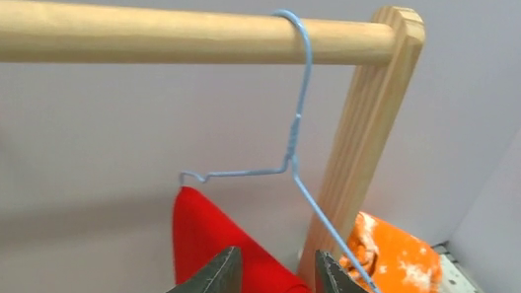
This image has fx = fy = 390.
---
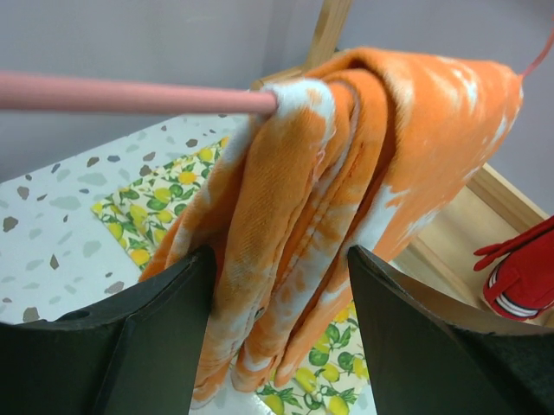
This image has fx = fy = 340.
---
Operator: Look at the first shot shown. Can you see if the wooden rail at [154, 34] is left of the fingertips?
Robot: yes
